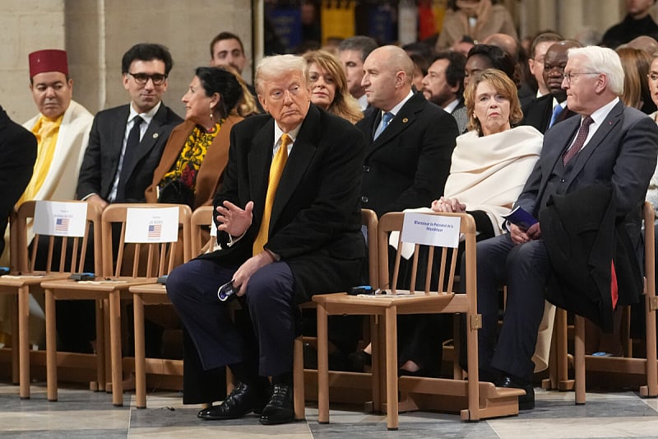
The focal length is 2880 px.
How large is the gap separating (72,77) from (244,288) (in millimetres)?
6746

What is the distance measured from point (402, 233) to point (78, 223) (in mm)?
2406

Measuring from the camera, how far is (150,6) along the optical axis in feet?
61.9

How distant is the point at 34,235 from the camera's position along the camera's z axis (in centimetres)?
1468

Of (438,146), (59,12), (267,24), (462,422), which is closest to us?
(462,422)

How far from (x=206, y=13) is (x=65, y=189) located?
3.07 m

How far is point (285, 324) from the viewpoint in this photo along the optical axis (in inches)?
472

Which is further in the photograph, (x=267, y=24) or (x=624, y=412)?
(x=267, y=24)

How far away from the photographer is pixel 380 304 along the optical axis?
1163cm

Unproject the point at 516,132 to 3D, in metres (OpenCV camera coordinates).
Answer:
(0.89, -0.42, 13.73)

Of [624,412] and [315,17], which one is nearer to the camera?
[624,412]

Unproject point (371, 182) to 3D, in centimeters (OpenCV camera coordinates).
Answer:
(21, -19, 1445)

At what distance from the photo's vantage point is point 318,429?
1179cm

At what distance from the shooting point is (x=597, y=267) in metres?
12.4

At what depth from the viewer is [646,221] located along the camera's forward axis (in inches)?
510

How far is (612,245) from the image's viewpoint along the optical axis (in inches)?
492

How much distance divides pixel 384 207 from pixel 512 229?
1.46m

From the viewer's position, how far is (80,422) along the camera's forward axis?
12.3 metres

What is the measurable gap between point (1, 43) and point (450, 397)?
22.3ft

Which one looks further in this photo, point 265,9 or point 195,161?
point 265,9

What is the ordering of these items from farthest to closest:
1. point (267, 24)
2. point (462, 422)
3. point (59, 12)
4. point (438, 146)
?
point (267, 24) → point (59, 12) → point (438, 146) → point (462, 422)

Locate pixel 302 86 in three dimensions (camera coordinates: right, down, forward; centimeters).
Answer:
(-12, -59, 1269)

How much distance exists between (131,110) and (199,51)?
2.73 metres
